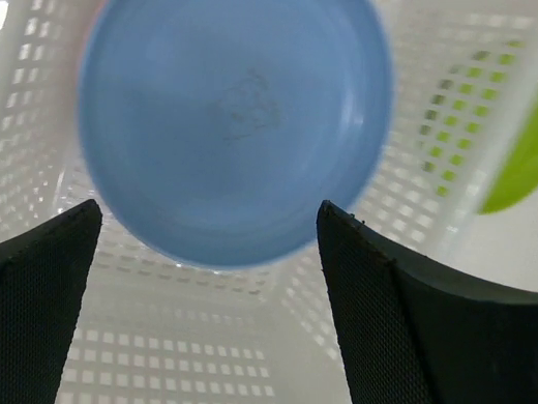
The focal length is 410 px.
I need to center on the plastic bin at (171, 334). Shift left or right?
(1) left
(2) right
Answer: 1
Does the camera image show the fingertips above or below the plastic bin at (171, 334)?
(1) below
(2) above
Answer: 2
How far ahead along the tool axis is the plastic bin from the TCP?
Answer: 0.2 in.
